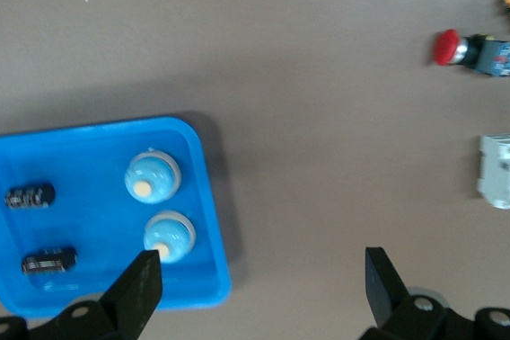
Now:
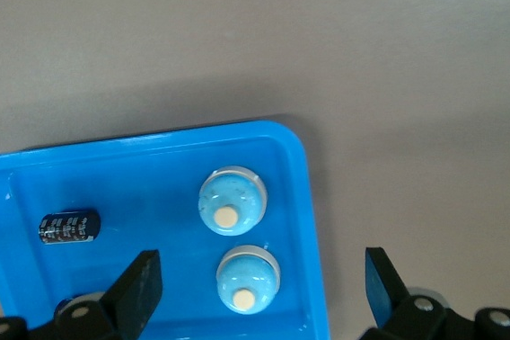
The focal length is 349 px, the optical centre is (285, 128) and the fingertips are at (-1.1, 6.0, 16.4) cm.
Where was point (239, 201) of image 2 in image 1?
[153, 178]
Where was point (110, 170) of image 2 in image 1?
[60, 152]
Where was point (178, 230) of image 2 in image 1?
[113, 199]
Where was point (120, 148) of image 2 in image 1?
[66, 136]
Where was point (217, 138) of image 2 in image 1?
[137, 130]
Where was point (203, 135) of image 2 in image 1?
[126, 127]
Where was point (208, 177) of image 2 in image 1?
[133, 159]
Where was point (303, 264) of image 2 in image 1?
[207, 225]
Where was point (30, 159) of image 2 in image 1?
out of view
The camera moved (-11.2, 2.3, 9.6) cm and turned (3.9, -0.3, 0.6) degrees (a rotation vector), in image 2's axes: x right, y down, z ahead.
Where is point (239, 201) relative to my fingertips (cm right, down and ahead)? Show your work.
Match in image 1: (153, 178)
Lens distortion: small
With the camera's turn undone = (153, 178) rotated by (-3.9, 0.3, -0.6) degrees = (154, 204)
Disparity in x = 154 - 239 = -85 px
Pixels from centre = 154 - 285 = -131 px
Depth = (focal length * move right - pixels from centre * move ahead) / disparity = (349 * (-11.2) - (-131) * 9.6) / (-85) = (-3908.8 - (-1257.6)) / (-85) = -2651.2 / (-85) = 31.2 cm
Right of the camera = (x - centre x) * depth / focal length = (239 - 285) * 31.2 / 349 = -4.1 cm
Down from the camera = (y - centre y) * depth / focal length = (201 - 128) * 31.2 / 349 = 6.5 cm
From the fingertips = (right, down, depth) - fingertips = (-4.1, 6.5, 31.2) - (-1.1, 6.0, 16.4) = (-3.0, 0.5, 14.8) cm
Is that point where the fingertips would close? no
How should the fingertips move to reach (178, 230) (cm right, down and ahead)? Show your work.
Match in image 1: (113, 199)
Lens distortion: small
With the camera's turn undone = (113, 199) rotated by (-3.9, 0.3, -0.6) degrees = (113, 226)
Disparity in x = 113 - 178 = -65 px
Pixels from centre = 113 - 285 = -172 px
Depth = (focal length * move right - pixels from centre * move ahead) / disparity = (349 * (-11.2) - (-172) * 9.6) / (-65) = (-3908.8 - (-1651.2)) / (-65) = -2257.6 / (-65) = 34.7 cm
Right of the camera ≈ -10.8 cm
Down from the camera ≈ 10.3 cm
From the fingertips = (right, down, depth) - fingertips = (-10.8, 10.3, 34.7) - (-1.1, 6.0, 16.4) = (-9.7, 4.3, 18.3) cm
Is that point where the fingertips would close? no
